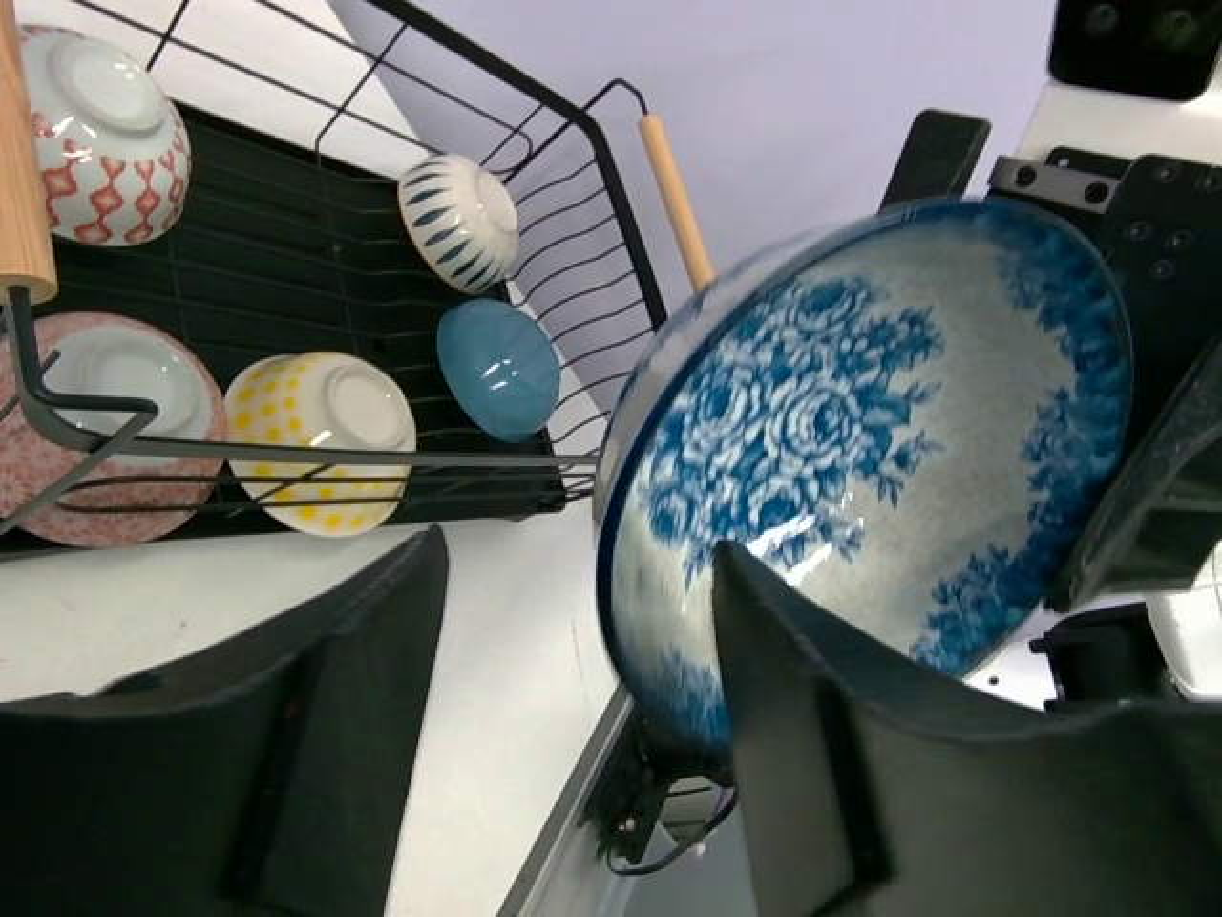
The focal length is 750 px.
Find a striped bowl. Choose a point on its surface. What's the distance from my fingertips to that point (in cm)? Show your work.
Where the fingertips would meet: pixel (578, 552), depth ~ 14.9 cm
Striped bowl: pixel (461, 214), depth ~ 56.5 cm
Ahead = object depth - fingertip depth = 56.5 - 14.9 = 41.6 cm
Right of the fingertips ~ -10.6 cm
Down from the fingertips ~ -20.6 cm
Straight-line distance = sqrt(ahead**2 + right**2 + down**2) = sqrt(41.6**2 + (-10.6)**2 + (-20.6)**2) = 47.6 cm
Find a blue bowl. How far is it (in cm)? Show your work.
Location: (493, 352)
Edges: (468, 301), (534, 433)
Apparent span = sqrt((534 - 468)**2 + (433 - 301)**2) = 148 px
Actual span ~ 11.1 cm
Depth = focal length * actual span / apparent span = 750 * 11.1 / 148 = 56.2 cm
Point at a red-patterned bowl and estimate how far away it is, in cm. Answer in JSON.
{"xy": [111, 144], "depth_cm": 37.3}
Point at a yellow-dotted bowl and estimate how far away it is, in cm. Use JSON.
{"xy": [308, 400], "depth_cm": 41.0}
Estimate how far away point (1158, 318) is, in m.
0.196
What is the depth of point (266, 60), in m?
0.626
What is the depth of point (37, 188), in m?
0.214
